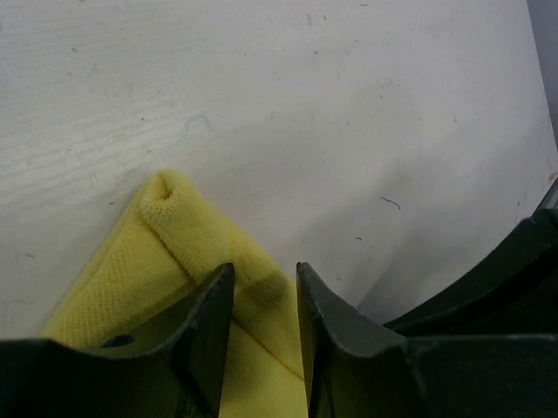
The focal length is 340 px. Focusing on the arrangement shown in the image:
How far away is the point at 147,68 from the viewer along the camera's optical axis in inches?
5.76

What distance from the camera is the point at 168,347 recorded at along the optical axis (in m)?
0.065

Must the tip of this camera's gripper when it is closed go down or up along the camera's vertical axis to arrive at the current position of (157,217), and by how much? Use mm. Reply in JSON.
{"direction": "up", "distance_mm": 22}

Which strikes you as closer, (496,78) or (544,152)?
(496,78)

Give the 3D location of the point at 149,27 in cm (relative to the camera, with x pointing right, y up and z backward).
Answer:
(-5.9, 8.1, -14.8)

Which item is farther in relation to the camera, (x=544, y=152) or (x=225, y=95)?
(x=544, y=152)

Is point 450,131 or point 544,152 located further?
point 544,152

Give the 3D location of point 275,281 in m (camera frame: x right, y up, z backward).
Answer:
(-0.004, -0.032, -0.156)

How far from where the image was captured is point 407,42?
277 millimetres

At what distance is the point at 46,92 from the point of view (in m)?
0.123

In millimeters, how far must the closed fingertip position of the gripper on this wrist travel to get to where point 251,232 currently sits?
29

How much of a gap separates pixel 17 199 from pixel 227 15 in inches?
5.09

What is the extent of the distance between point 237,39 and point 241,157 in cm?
6.2

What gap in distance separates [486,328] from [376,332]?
0.316 feet

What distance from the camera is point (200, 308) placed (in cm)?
9.3

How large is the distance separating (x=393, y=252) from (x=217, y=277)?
16.0cm

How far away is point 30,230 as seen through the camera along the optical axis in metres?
0.117

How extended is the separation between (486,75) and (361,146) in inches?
9.68

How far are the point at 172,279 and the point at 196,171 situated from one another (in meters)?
0.051

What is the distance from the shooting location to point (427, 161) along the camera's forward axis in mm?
283

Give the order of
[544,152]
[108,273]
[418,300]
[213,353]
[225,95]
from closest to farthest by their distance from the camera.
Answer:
[213,353] → [108,273] → [225,95] → [418,300] → [544,152]

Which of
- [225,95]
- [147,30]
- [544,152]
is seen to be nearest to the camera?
[147,30]

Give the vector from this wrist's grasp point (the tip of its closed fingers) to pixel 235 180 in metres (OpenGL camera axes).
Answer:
(-0.016, 0.040, -0.021)

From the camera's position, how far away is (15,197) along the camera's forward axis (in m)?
0.115

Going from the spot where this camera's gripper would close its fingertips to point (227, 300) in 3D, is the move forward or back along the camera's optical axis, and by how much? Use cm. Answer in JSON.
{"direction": "back", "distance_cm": 2.5}

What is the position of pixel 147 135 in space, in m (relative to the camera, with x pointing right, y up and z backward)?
(-0.059, 0.033, -0.145)

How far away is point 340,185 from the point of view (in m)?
0.216
